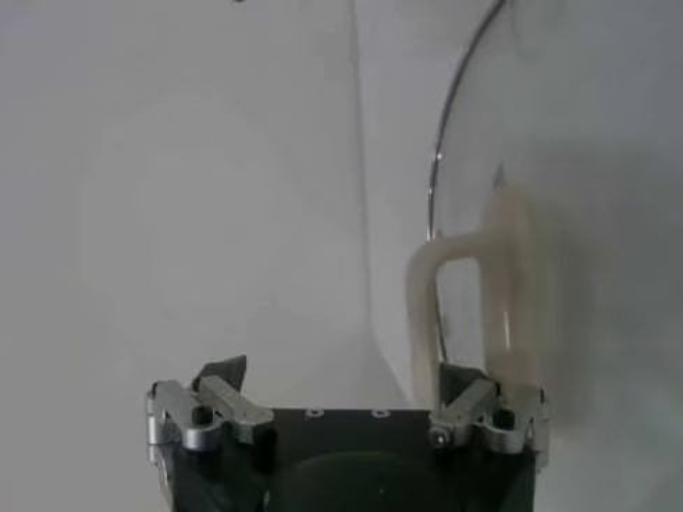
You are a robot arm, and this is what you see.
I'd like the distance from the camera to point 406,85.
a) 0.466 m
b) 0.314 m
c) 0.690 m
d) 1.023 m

b)

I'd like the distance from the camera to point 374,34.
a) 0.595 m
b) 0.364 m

b)

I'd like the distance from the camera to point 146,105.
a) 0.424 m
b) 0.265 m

a)

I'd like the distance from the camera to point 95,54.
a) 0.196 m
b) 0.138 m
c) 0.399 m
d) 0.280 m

c)

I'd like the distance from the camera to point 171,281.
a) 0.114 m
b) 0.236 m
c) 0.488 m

c)

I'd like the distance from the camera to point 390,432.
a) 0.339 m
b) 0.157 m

b)

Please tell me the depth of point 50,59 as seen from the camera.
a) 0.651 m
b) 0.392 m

b)

